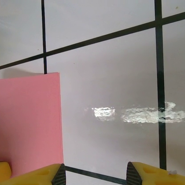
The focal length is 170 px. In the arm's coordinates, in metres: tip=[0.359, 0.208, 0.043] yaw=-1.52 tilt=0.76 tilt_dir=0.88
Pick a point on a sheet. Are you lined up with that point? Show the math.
Sheet: at (25, 123)
Spot straight below the gripper: (121, 158)
Gap right in the picture ≈ -0.097 m
Gap up in the picture ≈ 0.022 m
Picture right, in the arm's axes = (cos(yaw), sin(yaw)) = (cos(-1.52), sin(-1.52)) = (0.051, -0.999)
Picture up, in the arm's axes = (-sin(yaw), cos(yaw)) = (0.999, 0.051)
Move = gap right * picture right + gap up * picture up = -0.097 * (0.051, -0.999) + 0.022 * (0.999, 0.051) = (0.017, 0.098) m
Target = tip + move = (0.359, 0.208) + (0.017, 0.098) = (0.376, 0.306) m
Length of the move = sqrt(0.017^2 + 0.098^2) = 0.099 m
Lined up (within 0.02 m)? 0.099 >= 0.02, so no
